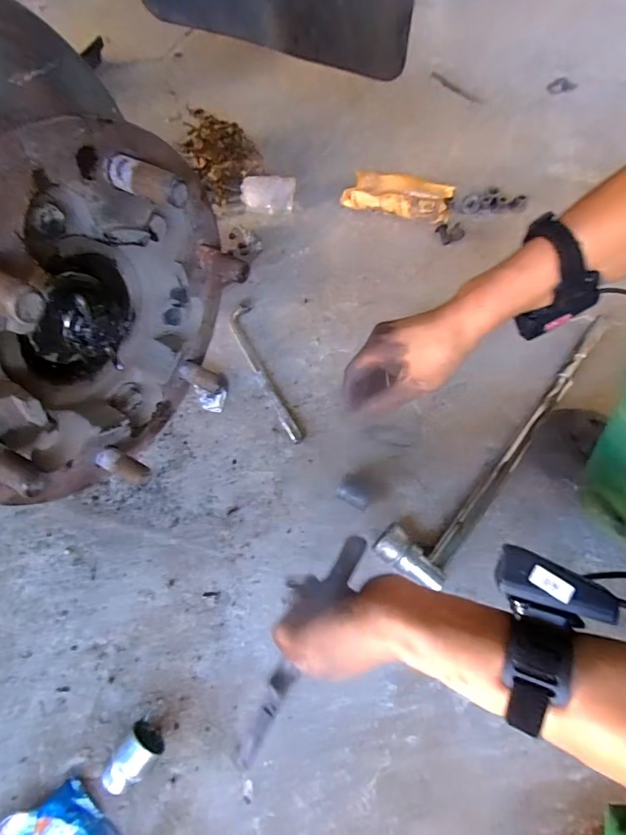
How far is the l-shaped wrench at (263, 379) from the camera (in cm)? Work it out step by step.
Opposite edges: (239, 303), (296, 444)
Physical span across the view ~ 21.6 cm
Span in pixels = sqrt((296 - 239)**2 + (444 - 303)**2) = 152 px
Focal length ~ 430 px
Depth = focal length * physical span / span in pixels = 430 * 21.6 / 152 = 61.1 cm
